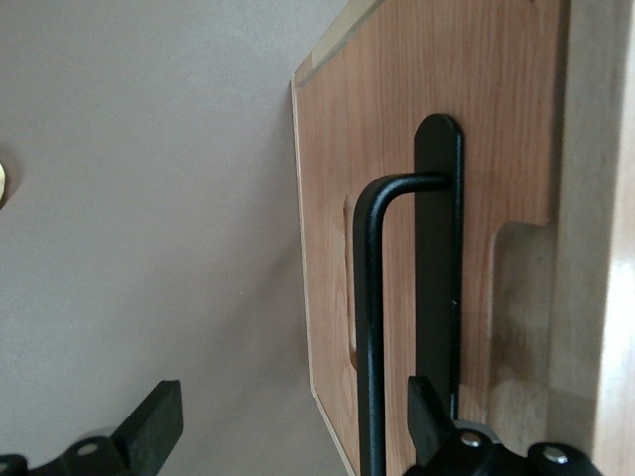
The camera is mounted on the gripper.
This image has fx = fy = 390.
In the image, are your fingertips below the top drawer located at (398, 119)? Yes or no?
yes

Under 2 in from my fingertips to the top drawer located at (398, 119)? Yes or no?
no

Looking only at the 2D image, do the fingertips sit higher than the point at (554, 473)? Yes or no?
yes

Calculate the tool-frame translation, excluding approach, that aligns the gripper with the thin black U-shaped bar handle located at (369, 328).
right 1.1 in, up 1.1 in

